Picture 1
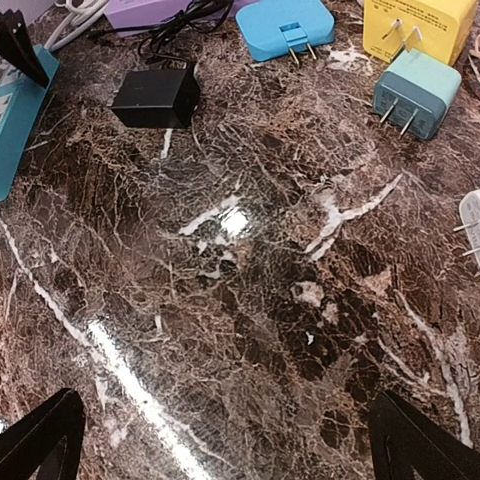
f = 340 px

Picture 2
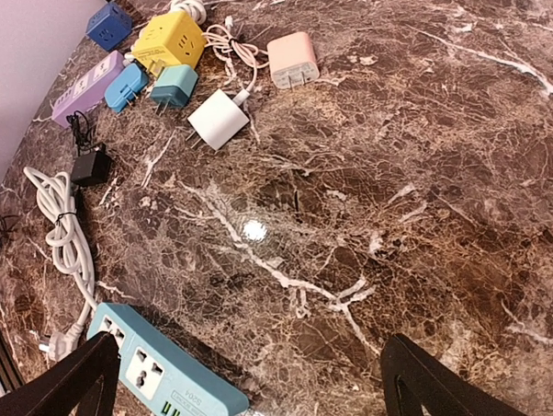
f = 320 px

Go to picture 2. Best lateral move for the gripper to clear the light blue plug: right.
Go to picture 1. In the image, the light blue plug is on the right.
